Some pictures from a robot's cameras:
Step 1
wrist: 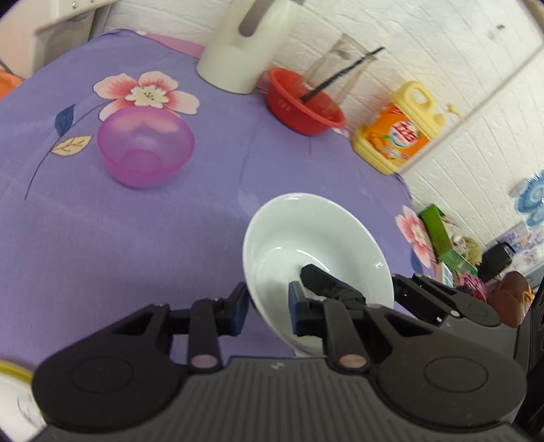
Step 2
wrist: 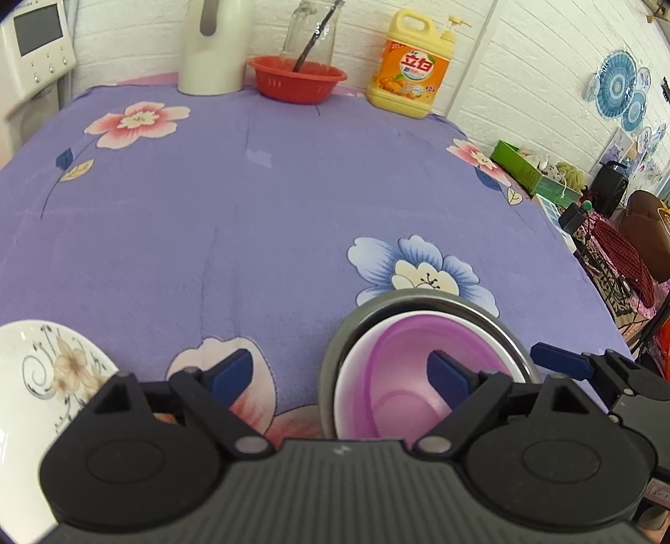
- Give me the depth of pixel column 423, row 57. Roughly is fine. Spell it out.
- four hundred ninety-six millimetres
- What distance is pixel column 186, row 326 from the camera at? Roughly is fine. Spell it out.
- one hundred seventy-six millimetres
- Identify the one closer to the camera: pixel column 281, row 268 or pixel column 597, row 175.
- pixel column 281, row 268
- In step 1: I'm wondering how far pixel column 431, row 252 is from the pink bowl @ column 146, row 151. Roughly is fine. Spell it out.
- eight hundred thirty-one millimetres
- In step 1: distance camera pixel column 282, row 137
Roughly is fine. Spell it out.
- four hundred twenty-two millimetres
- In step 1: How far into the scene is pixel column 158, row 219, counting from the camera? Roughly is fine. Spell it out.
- two hundred twenty-two millimetres
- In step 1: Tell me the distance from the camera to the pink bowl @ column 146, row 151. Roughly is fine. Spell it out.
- two hundred forty-nine millimetres
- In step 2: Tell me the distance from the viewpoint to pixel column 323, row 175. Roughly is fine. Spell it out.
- three hundred thirty-one millimetres
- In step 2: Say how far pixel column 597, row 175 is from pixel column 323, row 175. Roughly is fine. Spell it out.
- one thousand three hundred seventy-six millimetres
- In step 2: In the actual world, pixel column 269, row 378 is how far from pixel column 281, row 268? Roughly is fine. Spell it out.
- eighty-seven millimetres
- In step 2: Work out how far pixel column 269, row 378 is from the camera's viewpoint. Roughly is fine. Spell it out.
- one hundred seventy-two millimetres
